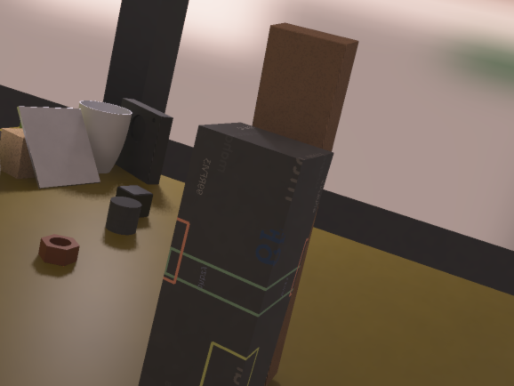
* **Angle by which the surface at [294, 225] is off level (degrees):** 90
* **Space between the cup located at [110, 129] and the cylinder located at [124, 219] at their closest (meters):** 0.185
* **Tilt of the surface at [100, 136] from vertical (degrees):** 5
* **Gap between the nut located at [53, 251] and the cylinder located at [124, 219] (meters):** 0.087
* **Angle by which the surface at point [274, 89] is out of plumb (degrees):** 10
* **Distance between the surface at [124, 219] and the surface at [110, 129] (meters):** 0.225
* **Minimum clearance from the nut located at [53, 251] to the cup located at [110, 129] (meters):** 0.292
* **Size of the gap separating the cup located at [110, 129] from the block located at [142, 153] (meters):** 0.012
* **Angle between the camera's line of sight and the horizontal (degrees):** 14
